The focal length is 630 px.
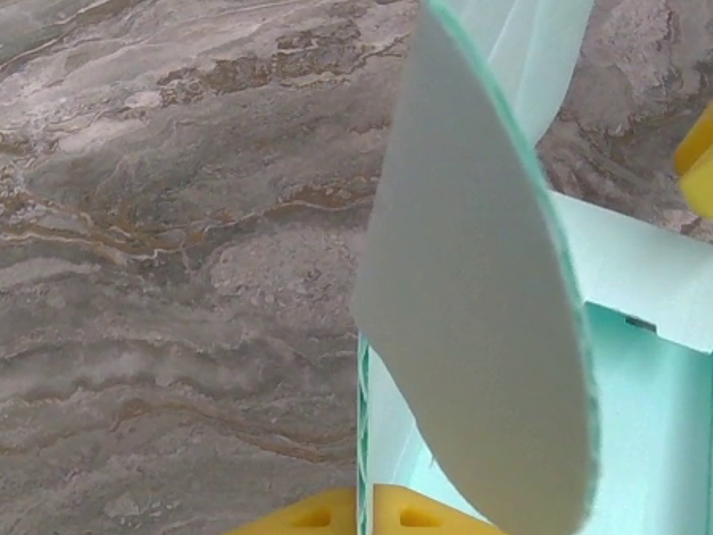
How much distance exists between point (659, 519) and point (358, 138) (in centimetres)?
20.6

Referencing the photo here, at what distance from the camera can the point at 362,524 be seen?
7.2cm

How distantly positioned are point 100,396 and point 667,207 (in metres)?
0.264

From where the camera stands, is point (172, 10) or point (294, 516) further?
point (172, 10)

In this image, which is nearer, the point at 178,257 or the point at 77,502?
the point at 77,502

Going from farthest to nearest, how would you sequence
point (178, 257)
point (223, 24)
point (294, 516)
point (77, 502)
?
point (223, 24) > point (178, 257) > point (77, 502) > point (294, 516)

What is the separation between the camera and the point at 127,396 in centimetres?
22.0

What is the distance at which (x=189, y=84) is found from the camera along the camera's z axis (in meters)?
0.321

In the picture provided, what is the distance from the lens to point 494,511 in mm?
71

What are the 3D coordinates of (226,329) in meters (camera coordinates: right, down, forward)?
(-0.050, 0.024, 0.239)

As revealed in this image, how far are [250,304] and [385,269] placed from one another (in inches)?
7.33

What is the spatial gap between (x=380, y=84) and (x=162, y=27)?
12.5 centimetres

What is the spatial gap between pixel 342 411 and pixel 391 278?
16.5cm

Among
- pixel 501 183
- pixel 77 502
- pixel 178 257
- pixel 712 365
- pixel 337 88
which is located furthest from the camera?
pixel 337 88

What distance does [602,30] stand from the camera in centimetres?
38.2

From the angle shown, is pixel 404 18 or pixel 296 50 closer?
pixel 296 50

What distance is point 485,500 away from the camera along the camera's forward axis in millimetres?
72

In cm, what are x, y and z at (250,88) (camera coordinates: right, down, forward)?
(-5.5, -9.2, 32.3)

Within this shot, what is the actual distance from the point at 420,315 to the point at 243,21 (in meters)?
0.332

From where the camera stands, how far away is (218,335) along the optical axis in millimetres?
238

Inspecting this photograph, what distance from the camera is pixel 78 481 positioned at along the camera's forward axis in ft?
0.658

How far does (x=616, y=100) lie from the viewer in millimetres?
343

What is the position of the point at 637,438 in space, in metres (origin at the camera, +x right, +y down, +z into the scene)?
(0.096, 0.058, 0.209)
